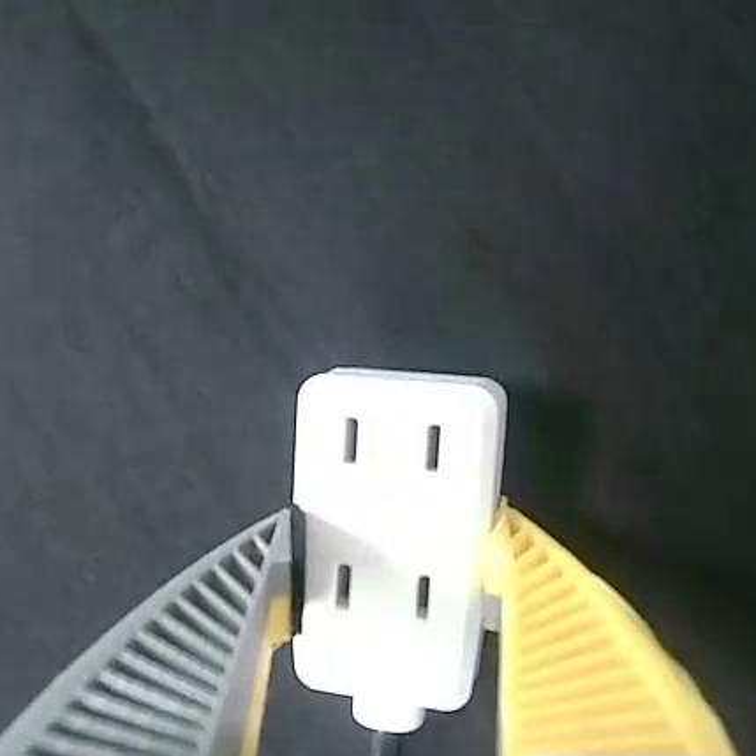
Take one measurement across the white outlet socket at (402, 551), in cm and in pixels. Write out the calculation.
Actual size ≈ 2.8 cm
Opposite edges: (305, 545), (481, 557)
Size in pixels = √((481 − 305)² + (557 − 545)²) = 176 px
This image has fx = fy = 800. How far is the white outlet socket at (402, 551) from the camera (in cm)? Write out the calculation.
Depth = focal length × actual size / size in pixels = 800 × 2.8 / 176 = 12.7 cm
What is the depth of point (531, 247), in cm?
15.1
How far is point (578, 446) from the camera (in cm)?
15.4
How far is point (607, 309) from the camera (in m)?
0.15
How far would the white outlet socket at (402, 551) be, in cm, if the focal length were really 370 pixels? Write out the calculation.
Depth = focal length × actual size / size in pixels = 370 × 2.8 / 176 = 5.9 cm
